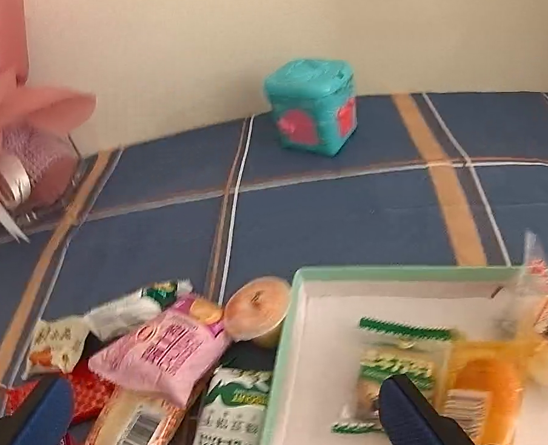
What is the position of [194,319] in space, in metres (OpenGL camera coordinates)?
(-0.050, -0.062, -0.227)

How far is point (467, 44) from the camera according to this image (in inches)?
16.06

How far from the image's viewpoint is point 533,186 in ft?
0.993

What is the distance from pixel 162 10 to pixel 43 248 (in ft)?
1.108

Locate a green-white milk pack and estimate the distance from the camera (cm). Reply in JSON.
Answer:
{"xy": [234, 422], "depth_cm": 19.3}

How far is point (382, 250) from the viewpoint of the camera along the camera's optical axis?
29.0cm

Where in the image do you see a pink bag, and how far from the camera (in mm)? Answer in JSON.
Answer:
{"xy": [164, 350], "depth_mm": 197}

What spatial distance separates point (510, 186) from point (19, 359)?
0.508 metres

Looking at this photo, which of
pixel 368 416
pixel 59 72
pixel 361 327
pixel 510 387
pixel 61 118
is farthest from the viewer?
pixel 59 72

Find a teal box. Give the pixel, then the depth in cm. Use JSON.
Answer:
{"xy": [313, 108], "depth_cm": 35.8}

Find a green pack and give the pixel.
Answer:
[394,371]

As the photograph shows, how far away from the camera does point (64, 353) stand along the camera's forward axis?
253 millimetres

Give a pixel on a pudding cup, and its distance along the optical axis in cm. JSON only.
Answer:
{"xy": [258, 307], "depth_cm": 23.7}

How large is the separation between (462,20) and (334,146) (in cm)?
26.2

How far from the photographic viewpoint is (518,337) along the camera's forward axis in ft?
0.594

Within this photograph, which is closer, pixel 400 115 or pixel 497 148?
pixel 497 148

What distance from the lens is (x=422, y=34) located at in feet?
1.342

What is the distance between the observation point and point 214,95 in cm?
48.6

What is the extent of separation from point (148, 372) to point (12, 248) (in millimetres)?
382

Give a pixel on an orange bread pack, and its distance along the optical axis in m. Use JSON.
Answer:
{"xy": [134, 431], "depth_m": 0.193}

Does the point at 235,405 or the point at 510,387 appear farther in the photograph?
the point at 235,405

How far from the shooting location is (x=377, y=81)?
461mm

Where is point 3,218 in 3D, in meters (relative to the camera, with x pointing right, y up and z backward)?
(-0.322, 0.015, -0.362)
